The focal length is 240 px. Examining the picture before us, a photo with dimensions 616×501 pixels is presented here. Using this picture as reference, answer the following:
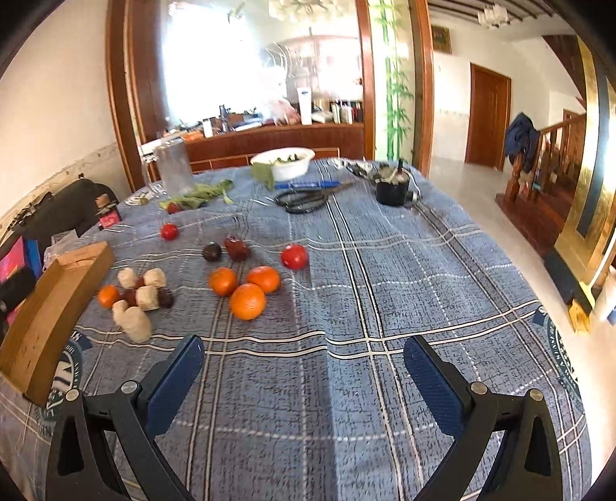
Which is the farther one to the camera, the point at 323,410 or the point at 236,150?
the point at 236,150

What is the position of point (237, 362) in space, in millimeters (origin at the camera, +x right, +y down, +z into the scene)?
(-58, 92, 177)

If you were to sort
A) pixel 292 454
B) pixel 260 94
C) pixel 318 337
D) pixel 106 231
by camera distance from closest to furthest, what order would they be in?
pixel 292 454, pixel 318 337, pixel 106 231, pixel 260 94

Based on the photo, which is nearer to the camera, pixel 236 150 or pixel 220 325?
pixel 220 325

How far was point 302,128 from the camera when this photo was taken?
2.855 feet

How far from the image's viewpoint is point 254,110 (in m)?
0.999

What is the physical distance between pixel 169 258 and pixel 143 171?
0.969 feet

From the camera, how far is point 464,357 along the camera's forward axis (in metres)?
0.155

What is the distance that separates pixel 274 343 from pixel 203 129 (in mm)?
1117

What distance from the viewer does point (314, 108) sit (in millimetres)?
927

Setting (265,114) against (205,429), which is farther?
(265,114)

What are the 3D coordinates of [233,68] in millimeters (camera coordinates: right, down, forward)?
(-367, -930, 910)

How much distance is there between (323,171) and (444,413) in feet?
1.776

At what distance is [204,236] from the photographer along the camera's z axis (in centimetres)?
35.2

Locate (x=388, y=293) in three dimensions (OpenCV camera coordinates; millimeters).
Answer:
(83, 43, 231)

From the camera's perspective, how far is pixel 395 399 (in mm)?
143

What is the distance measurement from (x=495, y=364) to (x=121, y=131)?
1.821 metres

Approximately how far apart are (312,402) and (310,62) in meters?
1.199

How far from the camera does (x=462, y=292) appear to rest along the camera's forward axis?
21.6cm

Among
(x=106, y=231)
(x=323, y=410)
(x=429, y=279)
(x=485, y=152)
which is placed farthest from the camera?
(x=485, y=152)

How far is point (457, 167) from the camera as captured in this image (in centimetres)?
321.8

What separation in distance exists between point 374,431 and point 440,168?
3847 millimetres

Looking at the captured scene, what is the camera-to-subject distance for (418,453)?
0.104m
